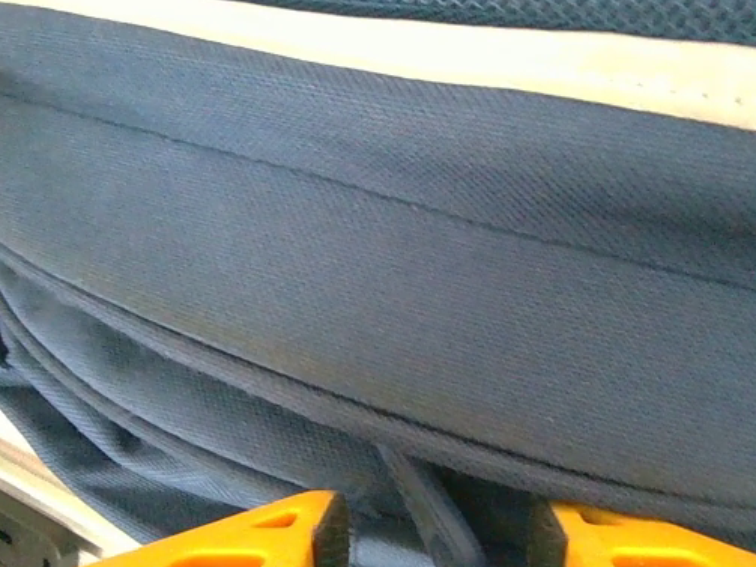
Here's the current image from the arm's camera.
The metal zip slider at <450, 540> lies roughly 0.01 m from the fingertips.
